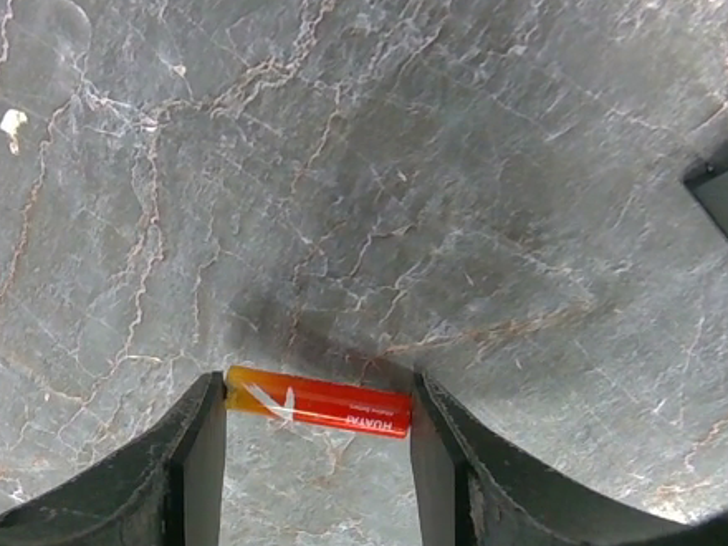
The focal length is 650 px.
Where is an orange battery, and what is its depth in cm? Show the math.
Location: (283, 396)
Endpoints: (313, 423), (321, 380)
Span in the image = sqrt((321 - 313)**2 + (423 - 380)**2) = 44 px
Real span ~ 1.0 cm
Distance = focal length * real span / span in the image = 650 * 1.0 / 44 = 14.8 cm
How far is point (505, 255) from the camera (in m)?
0.132
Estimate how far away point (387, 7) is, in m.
0.116
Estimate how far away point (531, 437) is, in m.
0.150
